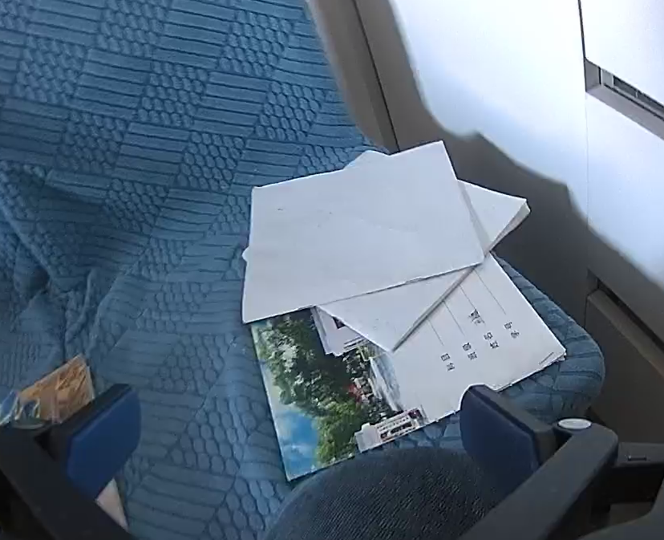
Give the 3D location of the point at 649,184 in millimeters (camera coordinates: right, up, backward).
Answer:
(224, 59, -375)

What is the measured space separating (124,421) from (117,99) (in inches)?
18.43

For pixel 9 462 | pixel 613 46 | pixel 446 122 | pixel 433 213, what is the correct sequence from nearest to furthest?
pixel 9 462 → pixel 613 46 → pixel 433 213 → pixel 446 122

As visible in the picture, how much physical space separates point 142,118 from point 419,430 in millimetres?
381

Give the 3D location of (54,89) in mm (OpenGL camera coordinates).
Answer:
(-253, 165, -486)

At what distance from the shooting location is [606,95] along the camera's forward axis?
0.38 m

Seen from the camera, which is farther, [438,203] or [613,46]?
[438,203]

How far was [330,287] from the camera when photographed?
471 mm

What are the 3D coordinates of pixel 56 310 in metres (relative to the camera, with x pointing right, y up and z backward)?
(-0.282, -0.043, -0.566)

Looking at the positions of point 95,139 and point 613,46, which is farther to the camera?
point 95,139

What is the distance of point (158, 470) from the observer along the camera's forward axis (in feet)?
1.31

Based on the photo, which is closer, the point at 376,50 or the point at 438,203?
the point at 438,203

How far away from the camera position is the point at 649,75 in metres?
0.32

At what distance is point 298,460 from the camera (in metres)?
0.37

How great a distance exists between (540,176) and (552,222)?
5.0 cm

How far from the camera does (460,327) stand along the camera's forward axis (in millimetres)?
406

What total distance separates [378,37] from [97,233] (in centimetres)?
38.2

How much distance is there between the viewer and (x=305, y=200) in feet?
1.83

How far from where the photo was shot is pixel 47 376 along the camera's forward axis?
484mm

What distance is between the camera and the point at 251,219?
22.00 inches

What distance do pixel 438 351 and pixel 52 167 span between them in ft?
1.28

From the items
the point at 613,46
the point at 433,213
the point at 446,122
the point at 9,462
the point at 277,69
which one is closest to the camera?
the point at 9,462

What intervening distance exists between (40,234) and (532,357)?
463mm
